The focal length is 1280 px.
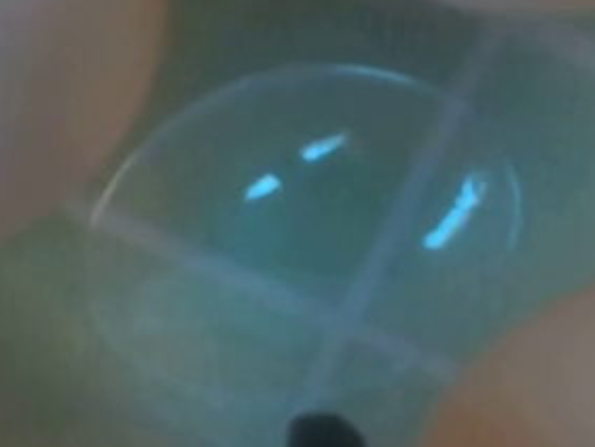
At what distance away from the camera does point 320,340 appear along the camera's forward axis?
15.8 cm

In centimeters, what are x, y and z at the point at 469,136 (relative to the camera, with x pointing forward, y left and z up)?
(15.5, -2.0, 1.0)

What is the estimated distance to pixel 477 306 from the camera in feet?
0.52

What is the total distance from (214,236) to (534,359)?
0.04 m

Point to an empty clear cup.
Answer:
(308, 195)

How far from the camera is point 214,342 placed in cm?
15.7

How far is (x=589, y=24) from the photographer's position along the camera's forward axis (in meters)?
0.15

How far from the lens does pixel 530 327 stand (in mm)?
141

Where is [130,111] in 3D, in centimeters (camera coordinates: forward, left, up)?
(12.7, 1.7, 1.1)

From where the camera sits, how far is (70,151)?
0.12 m

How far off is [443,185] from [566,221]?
0.01 meters

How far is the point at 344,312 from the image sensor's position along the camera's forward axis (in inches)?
6.19

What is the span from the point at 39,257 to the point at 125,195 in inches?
0.52

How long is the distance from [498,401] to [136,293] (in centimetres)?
4.7

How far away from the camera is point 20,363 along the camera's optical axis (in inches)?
6.19
